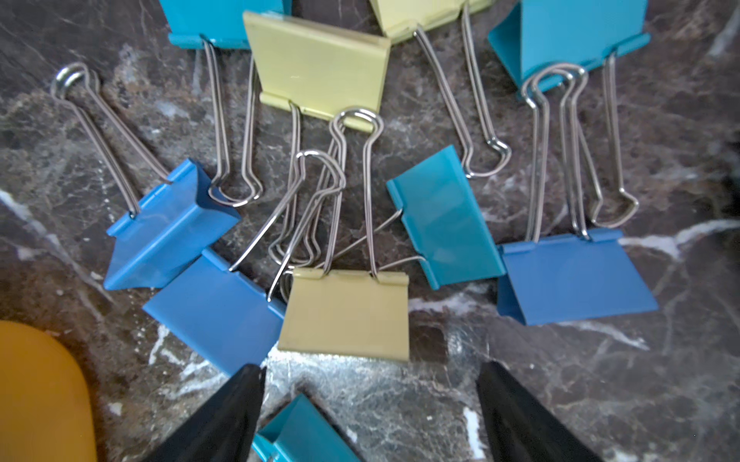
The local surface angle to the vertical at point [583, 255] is 58°.
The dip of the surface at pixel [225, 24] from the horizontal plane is 38°.
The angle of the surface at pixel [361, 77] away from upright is 32°.
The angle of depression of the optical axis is 86°.
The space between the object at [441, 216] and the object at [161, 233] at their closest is 6.7 cm.
